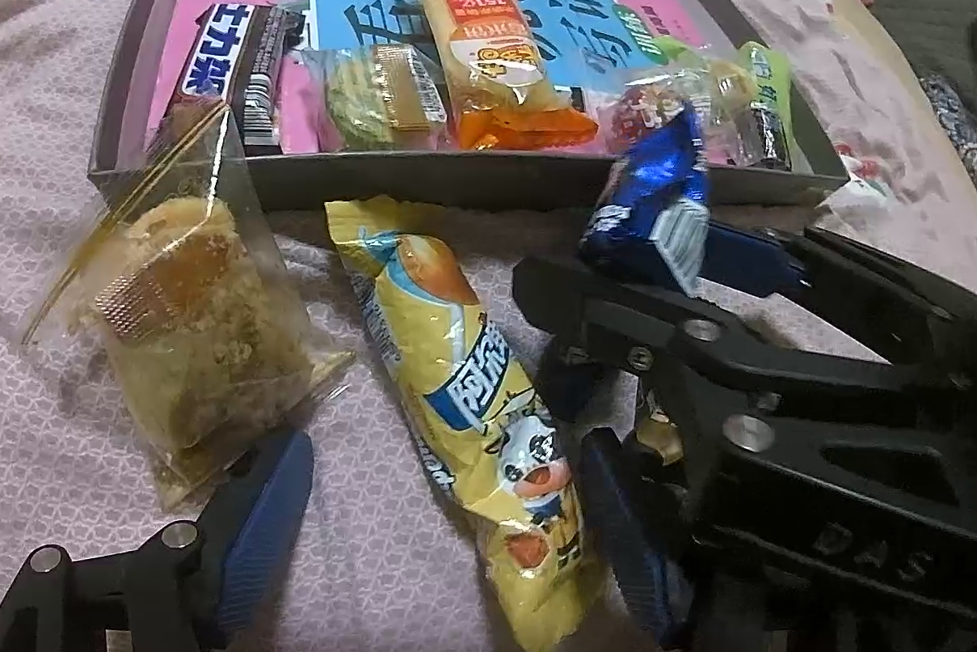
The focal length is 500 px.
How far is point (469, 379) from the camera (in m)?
0.107
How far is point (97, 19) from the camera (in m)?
0.137
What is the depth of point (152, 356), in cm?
8.1
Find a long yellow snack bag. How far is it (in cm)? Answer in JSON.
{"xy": [486, 435], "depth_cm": 10.5}
